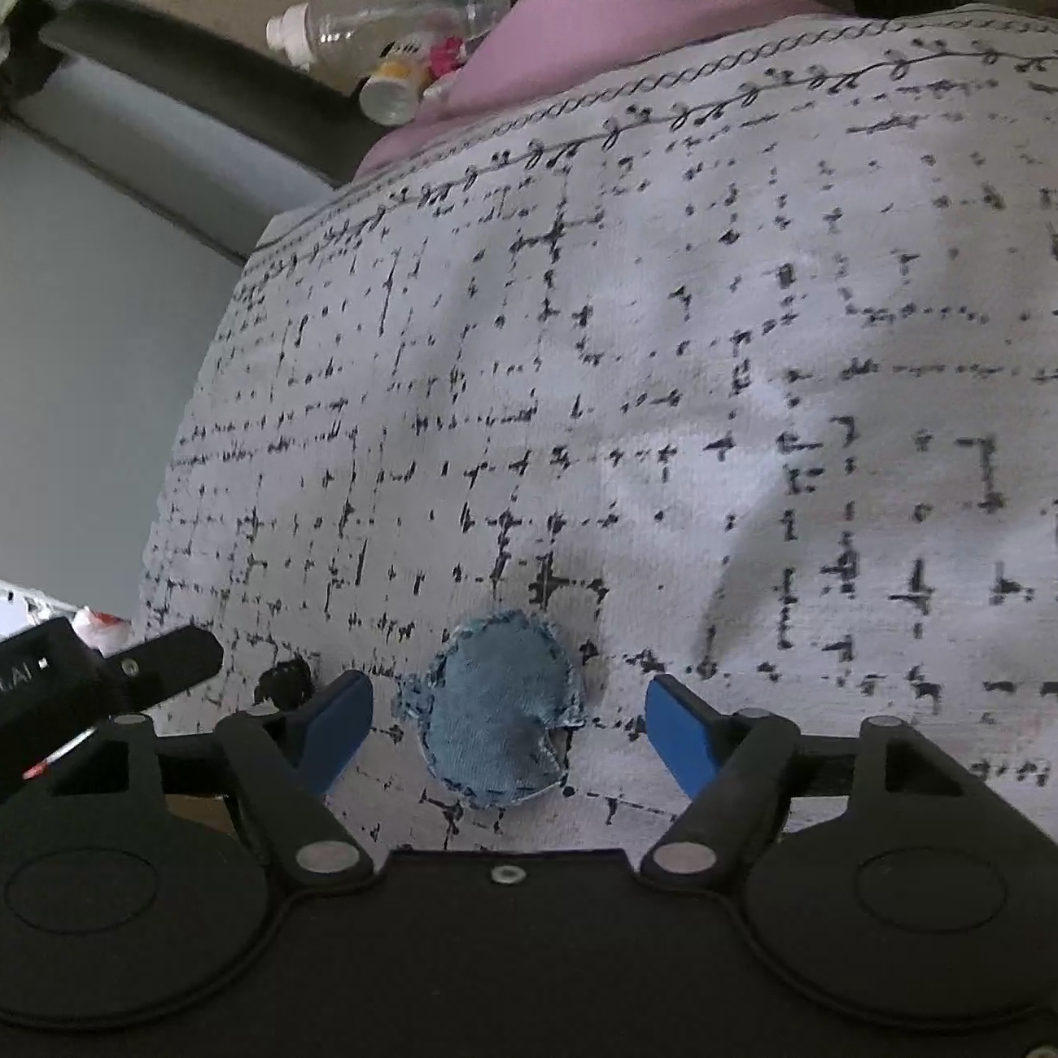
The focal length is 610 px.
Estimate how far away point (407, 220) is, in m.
0.304
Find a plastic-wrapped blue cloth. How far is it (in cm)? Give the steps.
Location: (488, 703)
Edge pixels: (451, 637), (547, 788)
Span in pixels = sqrt((547 - 451)**2 + (788 - 637)**2) = 179 px
Actual span ~ 5.7 cm
Distance = focal length * actual span / span in pixels = 610 * 5.7 / 179 = 19.4 cm
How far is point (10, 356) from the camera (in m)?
0.902
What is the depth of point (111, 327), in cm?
108.9
